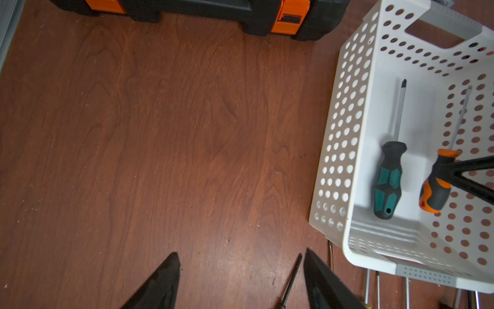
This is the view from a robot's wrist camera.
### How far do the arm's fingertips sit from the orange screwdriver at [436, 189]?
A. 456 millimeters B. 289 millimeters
B. 289 millimeters

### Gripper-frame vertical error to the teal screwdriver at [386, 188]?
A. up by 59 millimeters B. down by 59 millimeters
B. down by 59 millimeters

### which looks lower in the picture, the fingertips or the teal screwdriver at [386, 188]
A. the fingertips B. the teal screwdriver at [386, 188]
A. the fingertips

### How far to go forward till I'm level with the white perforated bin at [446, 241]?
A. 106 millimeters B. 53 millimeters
A. 106 millimeters

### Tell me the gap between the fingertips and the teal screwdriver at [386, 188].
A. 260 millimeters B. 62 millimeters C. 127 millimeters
A. 260 millimeters

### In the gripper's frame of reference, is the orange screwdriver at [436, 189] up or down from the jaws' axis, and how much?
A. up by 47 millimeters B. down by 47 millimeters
B. down by 47 millimeters

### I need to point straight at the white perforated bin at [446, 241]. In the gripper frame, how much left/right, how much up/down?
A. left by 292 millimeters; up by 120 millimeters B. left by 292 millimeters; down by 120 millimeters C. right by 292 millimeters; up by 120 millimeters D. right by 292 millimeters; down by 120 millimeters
D. right by 292 millimeters; down by 120 millimeters

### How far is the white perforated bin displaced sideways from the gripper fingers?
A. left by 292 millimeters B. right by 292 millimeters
B. right by 292 millimeters

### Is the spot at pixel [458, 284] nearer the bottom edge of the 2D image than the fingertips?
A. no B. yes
B. yes

